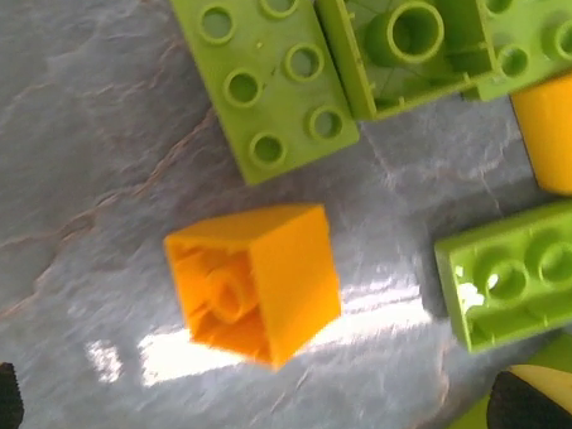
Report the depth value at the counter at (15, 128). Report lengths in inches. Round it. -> about 5 inches
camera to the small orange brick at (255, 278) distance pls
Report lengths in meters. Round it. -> about 0.11 meters
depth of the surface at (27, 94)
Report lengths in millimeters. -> about 122 millimeters
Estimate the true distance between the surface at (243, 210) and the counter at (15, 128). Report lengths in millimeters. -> about 64 millimeters
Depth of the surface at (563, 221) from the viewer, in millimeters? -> about 142 millimeters
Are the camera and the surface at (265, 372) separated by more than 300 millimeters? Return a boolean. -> false
